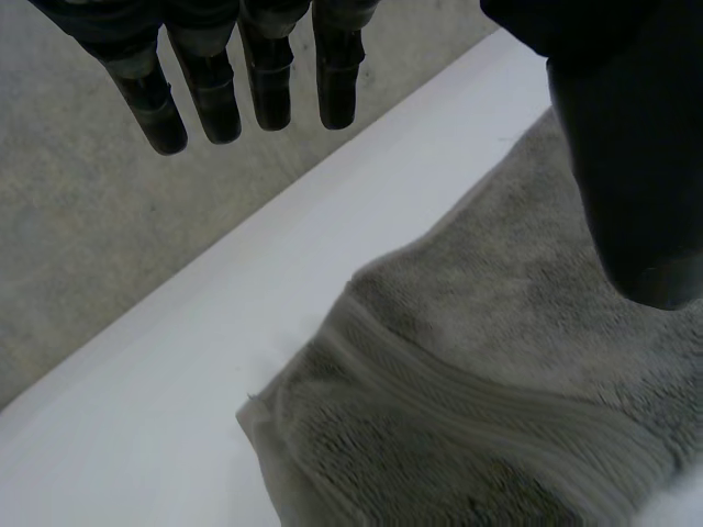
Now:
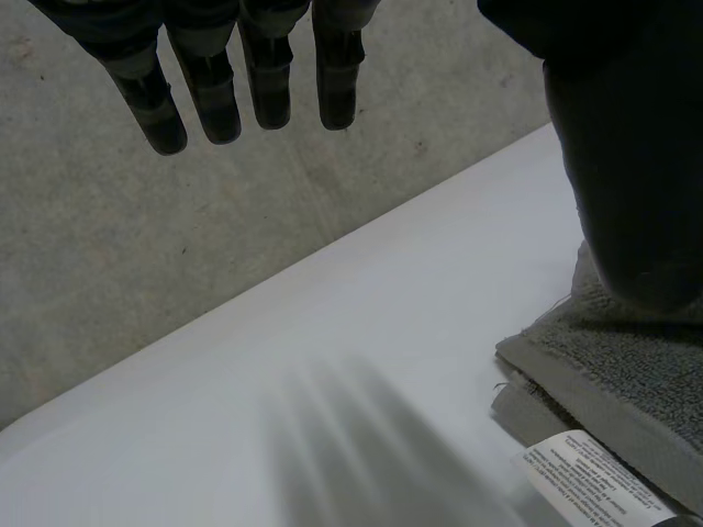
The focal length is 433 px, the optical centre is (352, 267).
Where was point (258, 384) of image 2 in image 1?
[264, 305]
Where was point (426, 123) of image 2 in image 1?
[370, 51]
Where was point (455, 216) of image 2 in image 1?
[413, 135]
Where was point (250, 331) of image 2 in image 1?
[239, 268]
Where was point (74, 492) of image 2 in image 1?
[109, 430]
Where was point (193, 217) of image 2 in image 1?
[155, 172]
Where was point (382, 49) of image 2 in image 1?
out of view
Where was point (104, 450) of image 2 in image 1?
[126, 394]
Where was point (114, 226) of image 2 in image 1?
[75, 191]
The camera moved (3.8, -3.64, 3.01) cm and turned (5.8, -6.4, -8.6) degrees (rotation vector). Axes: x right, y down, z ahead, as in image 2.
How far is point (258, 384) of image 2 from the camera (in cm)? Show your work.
Match in image 1: (264, 305)
Lens distortion: small
Without the rotation = (264, 305) rotated by (-5.8, 6.4, 8.6) degrees = (305, 339)
Shift in x = 305 - 258 = 47 px
Pixels from centre = 305 - 352 = -47 px
Depth = (focal length * move right - pixels from centre * move ahead) / shift = (433 * 3.8 - (-47) * 3.01) / 47 = (1645.4 - (-141.47)) / 47 = 1786.87 / 47 = 38.0 cm
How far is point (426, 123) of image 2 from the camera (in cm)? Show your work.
Match in image 1: (370, 51)
Lens distortion: small
Without the rotation = (370, 51) rotated by (-5.8, 6.4, 8.6) degrees = (445, 109)
Shift in x = 445 - 426 = 19 px
Pixels from centre = 445 - 352 = 93 px
Depth = (focal length * move right - pixels from centre * move ahead) / shift = (433 * 3.8 - 93 * 3.01) / 19 = (1645.4 - 279.93) / 19 = 1365.47 / 19 = 71.9 cm
